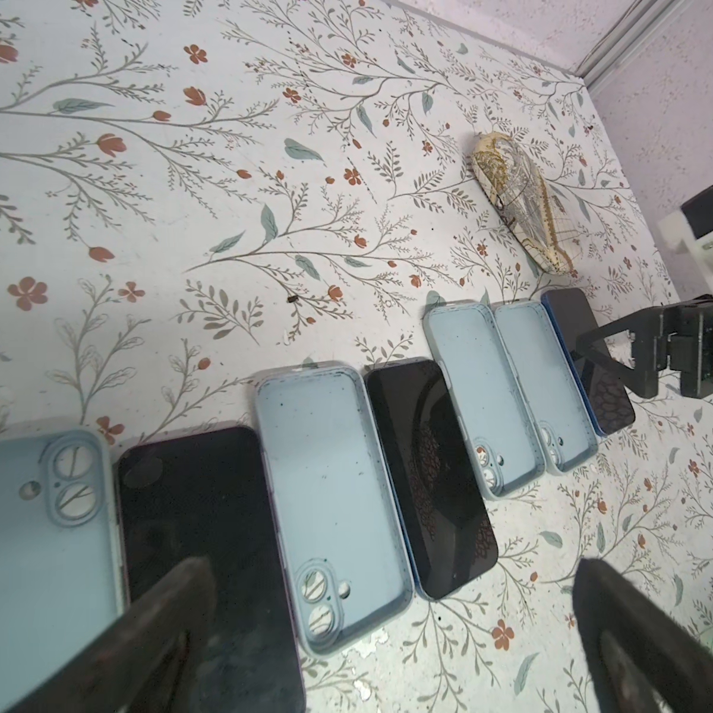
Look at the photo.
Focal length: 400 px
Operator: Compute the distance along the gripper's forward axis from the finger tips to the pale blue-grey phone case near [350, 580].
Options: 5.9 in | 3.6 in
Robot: 3.6 in
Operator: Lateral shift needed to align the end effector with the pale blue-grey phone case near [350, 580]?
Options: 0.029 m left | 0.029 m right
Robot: 0.029 m left
